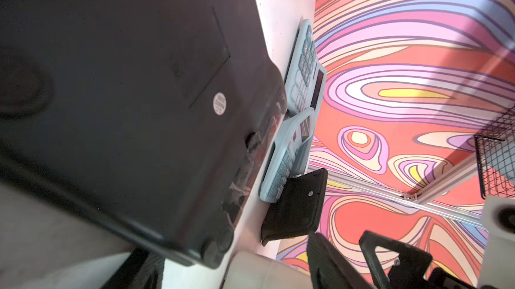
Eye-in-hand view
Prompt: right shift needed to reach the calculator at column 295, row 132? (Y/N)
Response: Y.

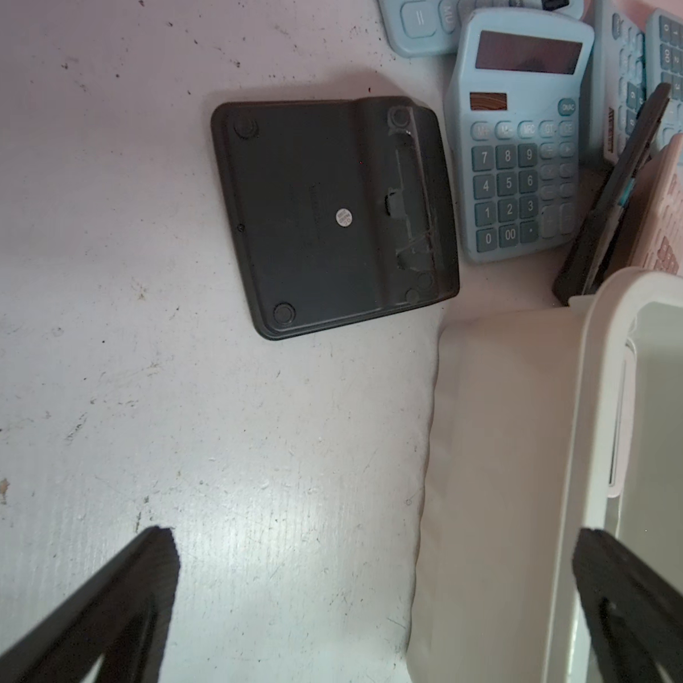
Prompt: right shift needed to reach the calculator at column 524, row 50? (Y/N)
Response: Y.

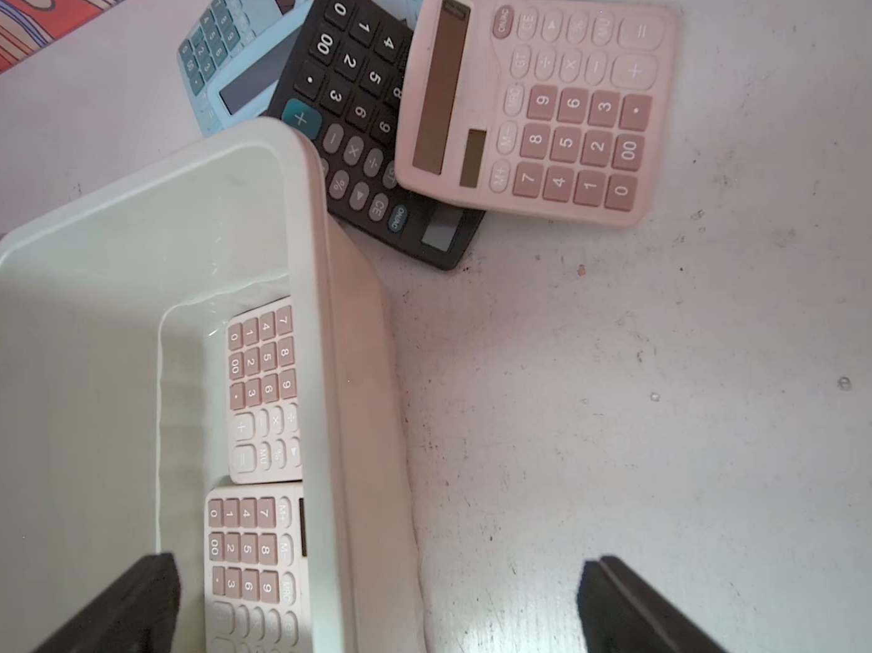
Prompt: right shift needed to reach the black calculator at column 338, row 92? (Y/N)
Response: N.

